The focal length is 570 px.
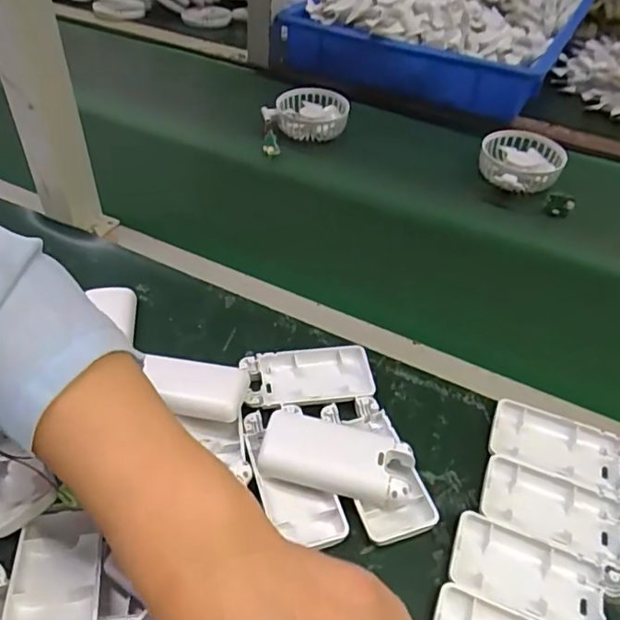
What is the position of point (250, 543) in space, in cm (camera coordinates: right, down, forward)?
(-2.6, 9.9, 24.9)

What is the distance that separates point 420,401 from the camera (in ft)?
1.40

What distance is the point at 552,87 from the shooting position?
0.83m

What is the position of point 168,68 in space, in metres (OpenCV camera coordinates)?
(-0.227, -0.386, 0.886)

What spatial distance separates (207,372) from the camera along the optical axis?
0.40m

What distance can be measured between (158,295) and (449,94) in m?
0.49

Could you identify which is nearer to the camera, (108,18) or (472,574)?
(472,574)

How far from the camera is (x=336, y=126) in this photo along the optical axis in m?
0.68

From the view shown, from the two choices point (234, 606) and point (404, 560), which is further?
point (404, 560)

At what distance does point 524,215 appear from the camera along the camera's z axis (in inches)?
24.56

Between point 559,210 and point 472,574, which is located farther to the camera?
point 559,210

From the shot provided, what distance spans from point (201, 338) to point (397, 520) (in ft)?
0.65

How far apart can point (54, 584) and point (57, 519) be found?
0.04 m

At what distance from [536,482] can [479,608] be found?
0.09 m

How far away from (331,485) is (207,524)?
12.7 centimetres

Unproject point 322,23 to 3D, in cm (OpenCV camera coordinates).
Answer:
(1.8, -39.9, 78.0)

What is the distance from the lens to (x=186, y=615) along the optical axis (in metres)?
0.23

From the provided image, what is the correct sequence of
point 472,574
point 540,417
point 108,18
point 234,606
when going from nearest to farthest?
point 234,606 < point 472,574 < point 540,417 < point 108,18

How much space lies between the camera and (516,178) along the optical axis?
2.041 ft

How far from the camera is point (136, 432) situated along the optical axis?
261mm

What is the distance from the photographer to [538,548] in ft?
1.15

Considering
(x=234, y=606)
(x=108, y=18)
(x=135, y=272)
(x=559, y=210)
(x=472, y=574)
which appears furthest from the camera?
(x=108, y=18)

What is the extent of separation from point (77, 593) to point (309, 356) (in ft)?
0.70
